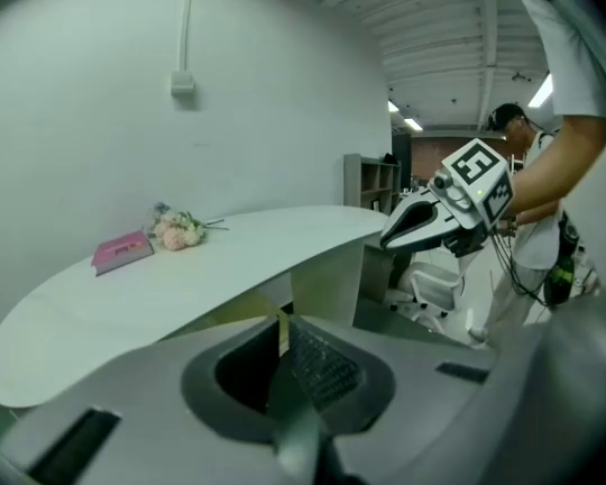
(1) Estimate how far from the lens the tabletop seen at [209, 272] is. Roughly is fine.
Solution: Roughly 278 mm.
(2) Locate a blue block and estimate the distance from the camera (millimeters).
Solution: I don't see the blue block anywhere in the frame.
(3) Depth to pixel [442, 194], please. Roughly is fine.
Solution: 199 mm, roughly.
